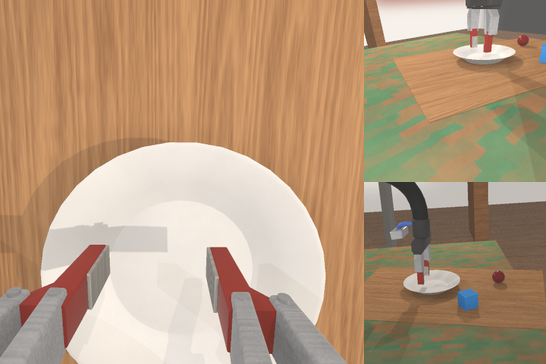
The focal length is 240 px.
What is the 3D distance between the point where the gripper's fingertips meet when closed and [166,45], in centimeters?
12.9

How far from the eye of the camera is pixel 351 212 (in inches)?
6.61

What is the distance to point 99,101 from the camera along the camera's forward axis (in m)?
0.154

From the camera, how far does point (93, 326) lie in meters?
0.161

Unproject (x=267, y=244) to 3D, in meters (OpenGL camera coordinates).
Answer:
(0.055, -0.041, -0.160)

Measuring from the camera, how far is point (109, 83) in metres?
0.153

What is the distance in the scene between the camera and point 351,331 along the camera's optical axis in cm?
18.0

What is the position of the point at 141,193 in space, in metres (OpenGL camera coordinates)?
(-0.026, -0.007, -0.154)

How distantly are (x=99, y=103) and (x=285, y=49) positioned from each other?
0.396 ft

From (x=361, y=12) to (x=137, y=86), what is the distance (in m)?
0.142

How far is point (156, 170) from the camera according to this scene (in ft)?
0.478

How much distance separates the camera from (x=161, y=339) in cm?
17.2

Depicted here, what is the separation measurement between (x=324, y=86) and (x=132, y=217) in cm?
14.9

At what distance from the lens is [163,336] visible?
0.173 m

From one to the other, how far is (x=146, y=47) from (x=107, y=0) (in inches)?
1.39

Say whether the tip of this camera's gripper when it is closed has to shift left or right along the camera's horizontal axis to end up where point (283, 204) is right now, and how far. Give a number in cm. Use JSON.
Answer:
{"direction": "right", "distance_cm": 7.3}

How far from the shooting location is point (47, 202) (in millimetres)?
163

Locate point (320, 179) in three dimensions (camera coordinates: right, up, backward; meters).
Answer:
(0.091, 0.002, -0.164)

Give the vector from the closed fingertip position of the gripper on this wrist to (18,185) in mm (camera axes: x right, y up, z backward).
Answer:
(-98, 41, -25)

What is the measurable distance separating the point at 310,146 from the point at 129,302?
0.162 m

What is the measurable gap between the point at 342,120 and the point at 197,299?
0.499ft
